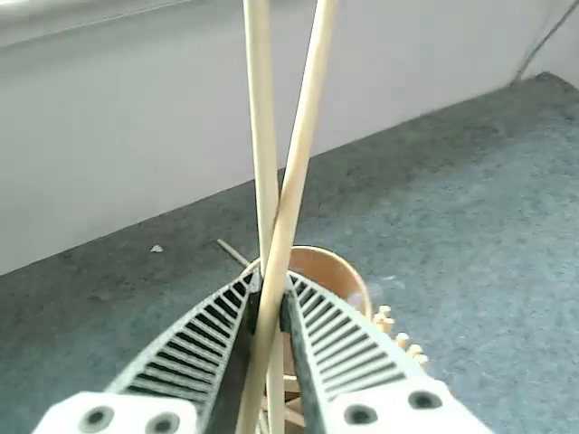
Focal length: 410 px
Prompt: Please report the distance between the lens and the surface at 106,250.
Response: 45.8 centimetres

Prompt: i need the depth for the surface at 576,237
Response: 45.8 centimetres

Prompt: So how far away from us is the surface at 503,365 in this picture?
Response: 37.2 centimetres

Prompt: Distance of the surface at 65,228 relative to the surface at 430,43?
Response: 47.1 centimetres

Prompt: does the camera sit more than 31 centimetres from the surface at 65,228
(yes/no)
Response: yes

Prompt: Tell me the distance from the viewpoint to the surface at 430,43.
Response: 50.0 centimetres

